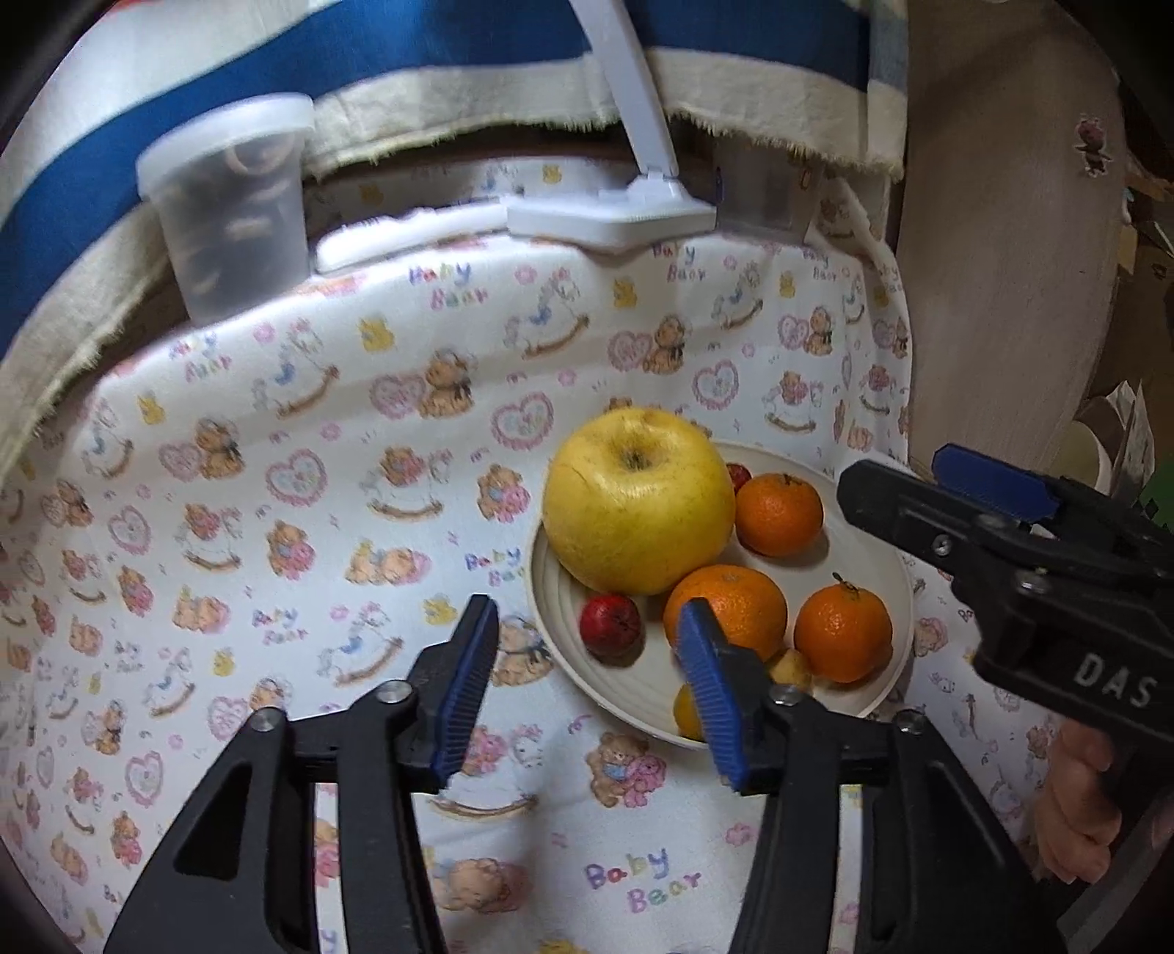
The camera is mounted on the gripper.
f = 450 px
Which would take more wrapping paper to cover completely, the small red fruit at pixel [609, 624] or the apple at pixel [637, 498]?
the apple
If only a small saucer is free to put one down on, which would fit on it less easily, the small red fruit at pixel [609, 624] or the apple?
the apple
